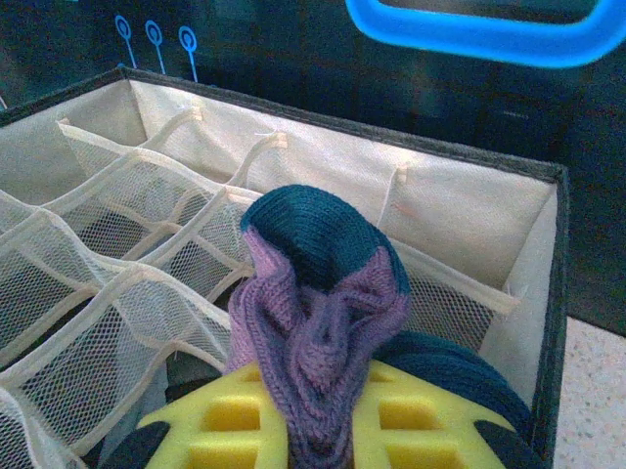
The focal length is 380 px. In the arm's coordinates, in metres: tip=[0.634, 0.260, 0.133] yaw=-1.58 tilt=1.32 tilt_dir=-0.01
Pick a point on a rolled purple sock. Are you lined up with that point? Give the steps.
Rolled purple sock: pixel (318, 303)
Going straight down, the gripper lands at: (320, 380)
Gap right in the picture ≈ 0.000 m
Gap up in the picture ≈ 0.009 m
Picture right, in the arm's axes = (cos(yaw), sin(yaw)) = (cos(-1.58), sin(-1.58)) = (-0.009, -1.000)
Picture up, in the arm's axes = (-sin(yaw), cos(yaw)) = (1.000, -0.009)
Move = gap right × picture right + gap up × picture up = 0.000 × (-0.009, -1.000) + 0.009 × (1.000, -0.009) = (0.009, 0.000) m
Goal = tip + move = (0.634, 0.260) + (0.009, 0.000) = (0.643, 0.260) m
Length of the move = √(0.009² + 0.000²) = 0.009 m
Lined up (within 0.02 m)? 0.009 < 0.02, so yes
